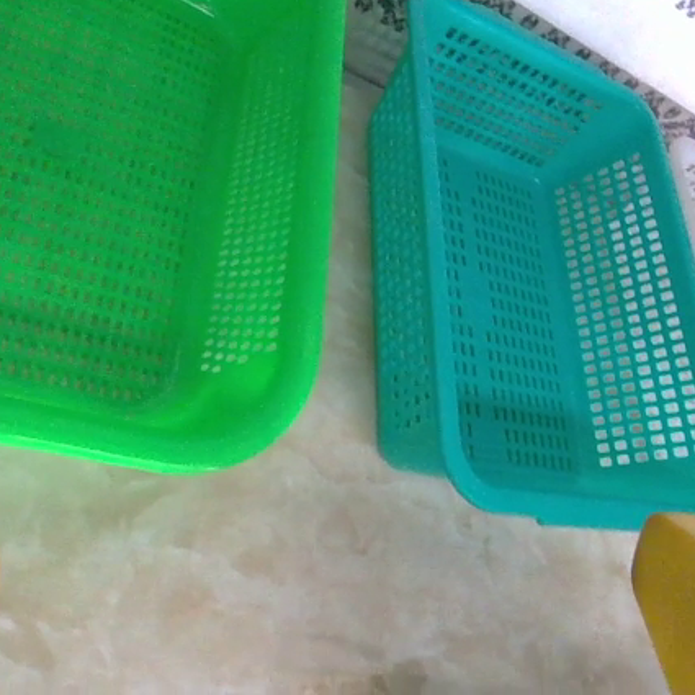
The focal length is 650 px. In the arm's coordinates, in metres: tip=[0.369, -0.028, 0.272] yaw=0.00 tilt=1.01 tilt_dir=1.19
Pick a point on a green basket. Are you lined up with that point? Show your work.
Green basket: at (43, 236)
Going straight down, the gripper lands at: (25, 591)
Offset right in the picture ~ -0.026 m (measured parallel to the ground, though from here the point appears right of the landing spot)
Offset up in the picture ~ 0.177 m
Picture right, in the arm's axes = (cos(yaw), sin(yaw)) = (cos(0.00), sin(0.00)) = (1.000, 0.000)
Picture up, in the arm's axes = (-sin(yaw), cos(yaw)) = (0.000, 1.000)
Move = offset right * picture right + offset up * picture up = -0.026 * (1.000, 0.000) + 0.177 * (0.000, 1.000) = (-0.026, 0.177) m
Target = tip + move = (0.369, -0.028) + (-0.026, 0.177) = (0.343, 0.149) m
Length of the move = sqrt((-0.026)**2 + 0.177**2) = 0.179 m
Lined up (within 0.02 m)? 0.179 >= 0.02, so no
